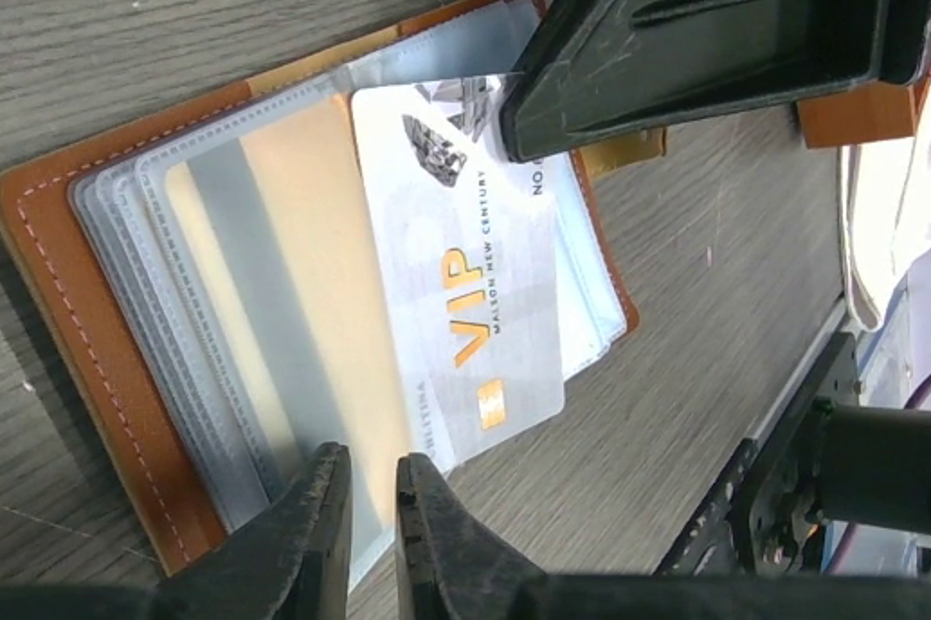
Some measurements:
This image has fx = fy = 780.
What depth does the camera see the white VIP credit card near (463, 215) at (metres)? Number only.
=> 0.173
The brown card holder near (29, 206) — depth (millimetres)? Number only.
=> 113
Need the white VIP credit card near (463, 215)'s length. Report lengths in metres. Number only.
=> 0.084
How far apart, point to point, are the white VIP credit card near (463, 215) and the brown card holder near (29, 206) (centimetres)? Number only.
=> 9.3
